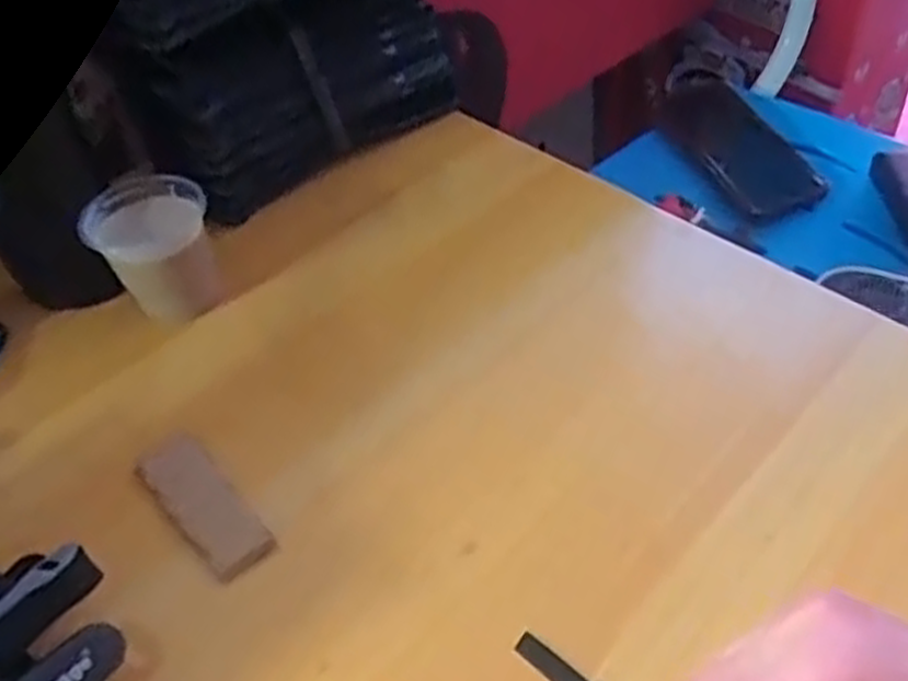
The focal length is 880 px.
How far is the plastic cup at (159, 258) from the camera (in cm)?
53.0
